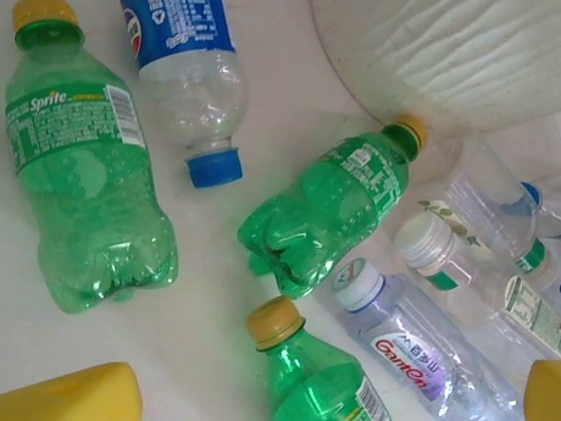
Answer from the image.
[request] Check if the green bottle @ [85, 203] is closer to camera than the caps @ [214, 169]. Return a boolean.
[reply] true
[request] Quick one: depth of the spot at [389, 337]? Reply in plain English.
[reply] Approximately 29.2 cm.
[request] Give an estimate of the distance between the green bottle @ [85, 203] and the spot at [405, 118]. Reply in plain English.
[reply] ~22.9 cm
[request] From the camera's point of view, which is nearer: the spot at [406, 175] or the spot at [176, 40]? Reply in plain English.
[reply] The closer one is the spot at [176, 40].
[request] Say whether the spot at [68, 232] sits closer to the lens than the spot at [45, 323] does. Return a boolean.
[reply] true
